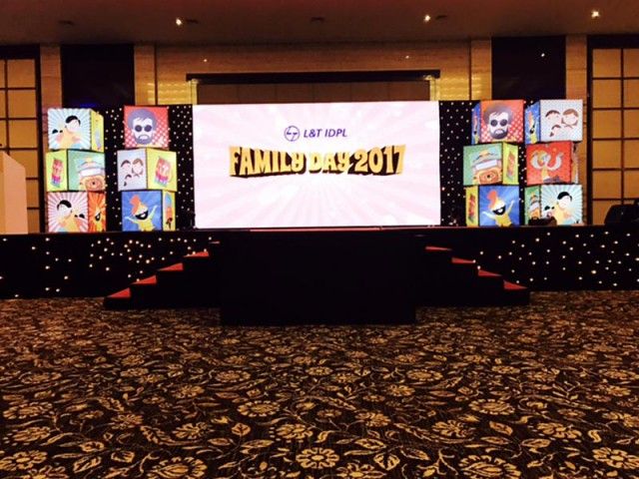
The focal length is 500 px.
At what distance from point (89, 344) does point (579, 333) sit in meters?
3.14

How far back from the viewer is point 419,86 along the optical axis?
26.0 ft

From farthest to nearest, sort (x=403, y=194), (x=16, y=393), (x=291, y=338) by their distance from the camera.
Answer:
(x=403, y=194) → (x=291, y=338) → (x=16, y=393)

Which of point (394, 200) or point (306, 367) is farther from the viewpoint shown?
point (394, 200)

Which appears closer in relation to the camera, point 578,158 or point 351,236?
point 351,236

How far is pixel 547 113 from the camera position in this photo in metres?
6.89

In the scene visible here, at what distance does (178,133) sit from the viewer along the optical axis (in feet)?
24.5

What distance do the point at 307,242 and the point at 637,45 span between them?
23.4ft

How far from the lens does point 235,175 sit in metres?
7.58

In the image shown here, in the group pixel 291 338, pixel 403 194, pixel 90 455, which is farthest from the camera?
pixel 403 194

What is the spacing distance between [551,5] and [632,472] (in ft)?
21.9

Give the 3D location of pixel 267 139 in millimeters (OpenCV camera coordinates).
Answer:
(-788, -1509, 7562)

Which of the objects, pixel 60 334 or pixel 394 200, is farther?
pixel 394 200

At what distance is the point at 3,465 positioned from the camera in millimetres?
1563

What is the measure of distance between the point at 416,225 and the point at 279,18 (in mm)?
3531

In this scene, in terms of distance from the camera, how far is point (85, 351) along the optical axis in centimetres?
298

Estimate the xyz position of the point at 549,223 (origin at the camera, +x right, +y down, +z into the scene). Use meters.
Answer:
(2.93, -0.21, 6.41)

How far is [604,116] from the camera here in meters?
7.77

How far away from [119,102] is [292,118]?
8.65ft

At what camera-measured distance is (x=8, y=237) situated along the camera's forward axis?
5.02 m

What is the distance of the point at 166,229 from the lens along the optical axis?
23.1 ft

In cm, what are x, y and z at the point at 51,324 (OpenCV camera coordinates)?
(-203, 65, 381)

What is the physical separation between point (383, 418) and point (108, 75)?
744cm
